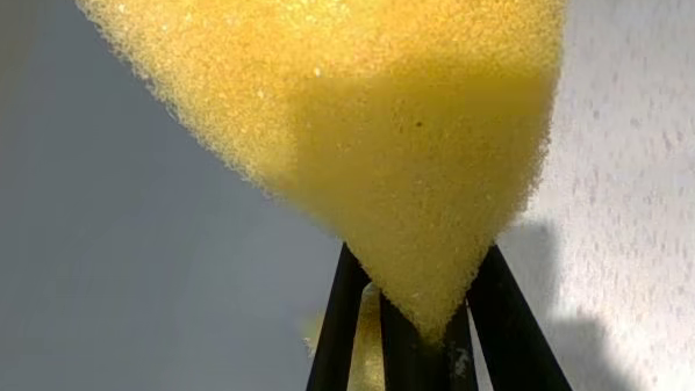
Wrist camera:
Q1. So is the point at (603, 325) further from the camera than 90 cm, would you say? Write 1 for yes and 0 for no.
A1. 0

Q2. So is the point at (557, 301) further from the camera than 80 cm, would you say? Write 1 for yes and 0 for no.
A2. 0

Q3. So is the point at (625, 85) further from the camera than 130 cm, would you say? Write 1 for yes and 0 for no.
A3. 0

Q4. So is the point at (599, 244) further from the camera than 30 cm, would you say? Write 1 for yes and 0 for no.
A4. 1

Q5. So is the point at (685, 349) further from the camera than 20 cm, would you say? Write 1 for yes and 0 for no.
A5. 1

